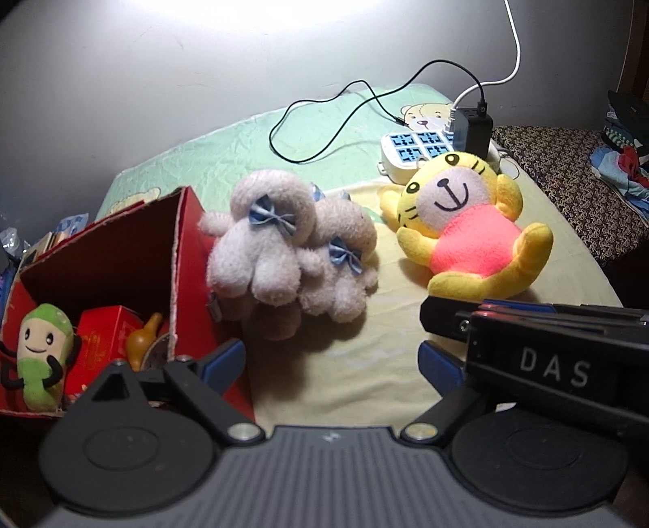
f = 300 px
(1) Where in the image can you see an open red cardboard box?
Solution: (121, 260)
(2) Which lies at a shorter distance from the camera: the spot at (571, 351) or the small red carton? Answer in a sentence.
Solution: The spot at (571, 351) is closest.
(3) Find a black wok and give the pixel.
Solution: The camera can't see the black wok from here.
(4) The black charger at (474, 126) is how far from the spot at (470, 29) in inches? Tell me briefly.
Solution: approx 17.2 inches
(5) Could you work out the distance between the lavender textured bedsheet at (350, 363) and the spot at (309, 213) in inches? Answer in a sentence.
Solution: I can't find the lavender textured bedsheet in this picture.
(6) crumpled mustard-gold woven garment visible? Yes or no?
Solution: No.
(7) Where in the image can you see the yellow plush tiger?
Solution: (466, 227)
